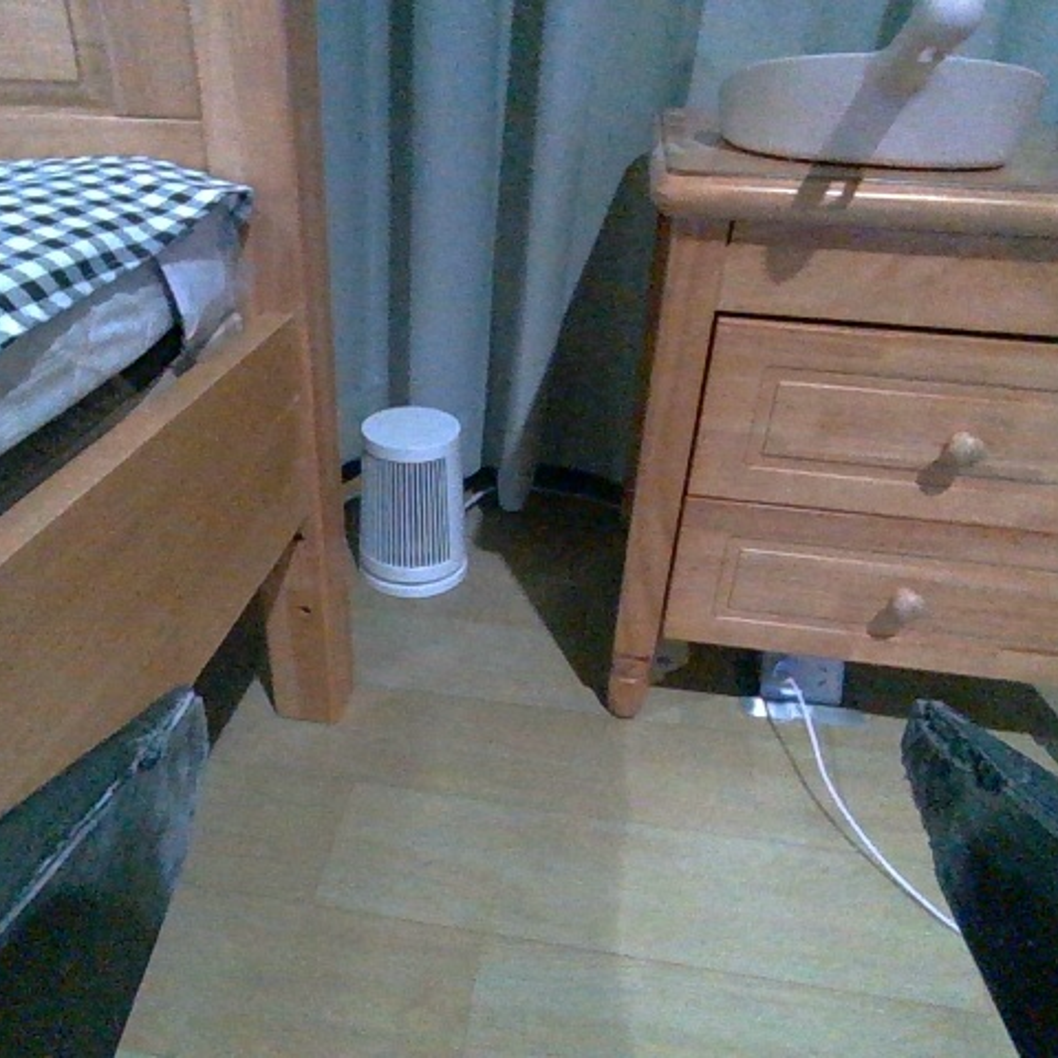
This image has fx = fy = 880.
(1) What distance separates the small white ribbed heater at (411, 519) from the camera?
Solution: 0.952 m from the camera.
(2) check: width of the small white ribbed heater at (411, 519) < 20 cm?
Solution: Yes
